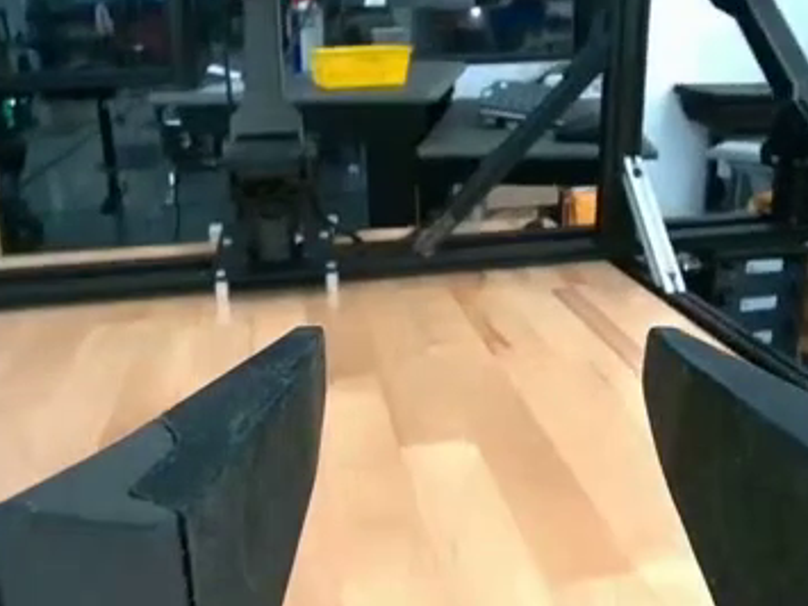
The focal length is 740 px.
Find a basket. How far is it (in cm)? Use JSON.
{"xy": [365, 67], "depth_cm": 113.9}
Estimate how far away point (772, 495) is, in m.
0.074
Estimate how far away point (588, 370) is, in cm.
56.2
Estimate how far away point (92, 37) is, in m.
3.135
